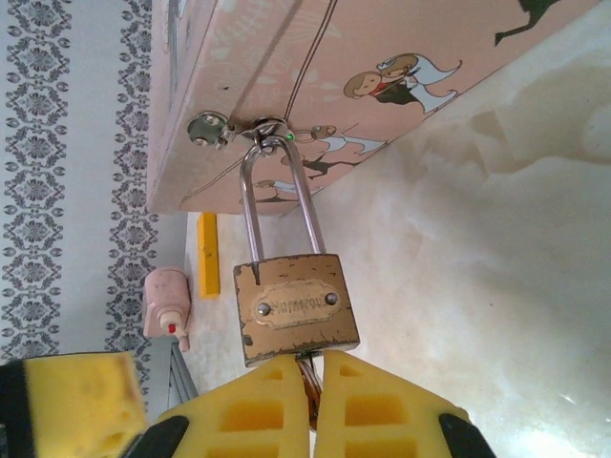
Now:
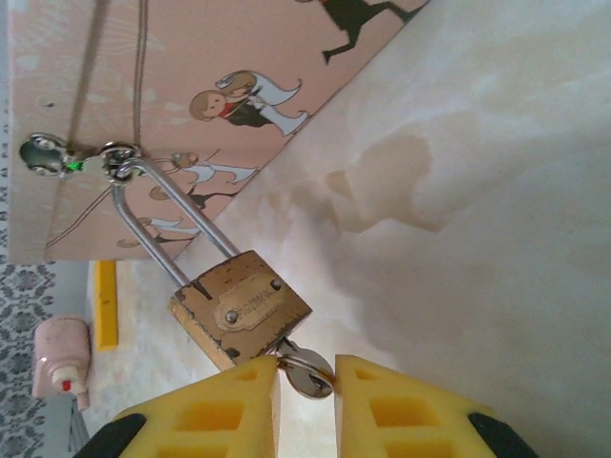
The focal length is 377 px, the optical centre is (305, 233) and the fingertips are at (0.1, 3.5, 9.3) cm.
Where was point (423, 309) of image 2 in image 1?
[590, 245]
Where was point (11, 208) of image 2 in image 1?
[165, 169]
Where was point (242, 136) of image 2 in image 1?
[384, 113]
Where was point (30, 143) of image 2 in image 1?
[198, 119]
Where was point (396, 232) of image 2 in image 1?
[560, 169]
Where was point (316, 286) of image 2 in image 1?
[451, 229]
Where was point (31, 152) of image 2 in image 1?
[197, 126]
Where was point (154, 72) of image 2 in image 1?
[323, 56]
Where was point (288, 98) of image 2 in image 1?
[443, 78]
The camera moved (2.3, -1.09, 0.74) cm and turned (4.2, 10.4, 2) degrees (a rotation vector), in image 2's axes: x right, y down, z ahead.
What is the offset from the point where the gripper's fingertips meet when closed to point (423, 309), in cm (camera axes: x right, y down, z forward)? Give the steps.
In image 1: (590, 245)
Lens distortion: small
Corrected for the turn = (590, 245) rotated by (-4.2, -10.4, -2) degrees = (496, 262)
Shift in x = 496 - 423 = 73 px
Pixels from centre = 496 - 305 = 191 px
Depth = (focal length * move right - pixels from centre * move ahead) / shift = (377 * 2.3 - 191 * 0.74) / 73 = (867.1 - 141.34) / 73 = 725.76 / 73 = 9.9 cm
Right of the camera = (x - centre x) * depth / focal length = (423 - 305) * 9.9 / 377 = 3.1 cm
Down from the camera = (y - centre y) * depth / focal length = (309 - 233) * 9.9 / 377 = 2.0 cm
From the fingertips = (right, down, depth) - fingertips = (3.1, 2.0, 9.9) - (0.1, 3.5, 9.3) = (3.0, -1.5, 0.6) cm
Is that point where the fingertips would close? maybe
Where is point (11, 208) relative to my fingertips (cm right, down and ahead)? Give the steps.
In image 1: (165, 169)
Lens distortion: small
Corrected for the turn = (165, 169) rotated by (-4.2, -10.4, -2) degrees = (80, 199)
Shift in x = 80 - 11 = 69 px
Pixels from centre = 80 - 305 = -225 px
Depth = (focal length * move right - pixels from centre * move ahead) / shift = (377 * 2.3 - (-225) * 0.74) / 69 = (867.1 - (-166.5)) / 69 = 1033.6 / 69 = 15.0 cm
Right of the camera ≈ -11.9 cm
Down from the camera ≈ -1.0 cm
From the fingertips = (right, down, depth) - fingertips = (-11.9, -1.0, 15.0) - (0.1, 3.5, 9.3) = (-12.0, -4.5, 5.7) cm
Is that point where the fingertips would close? no
